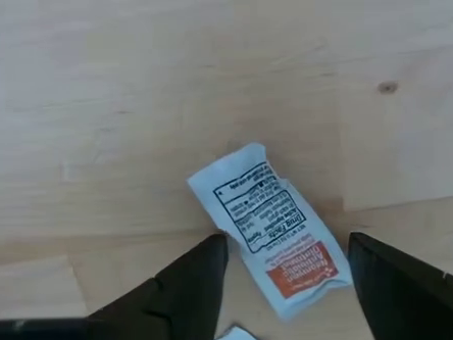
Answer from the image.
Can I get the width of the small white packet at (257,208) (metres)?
0.026 m
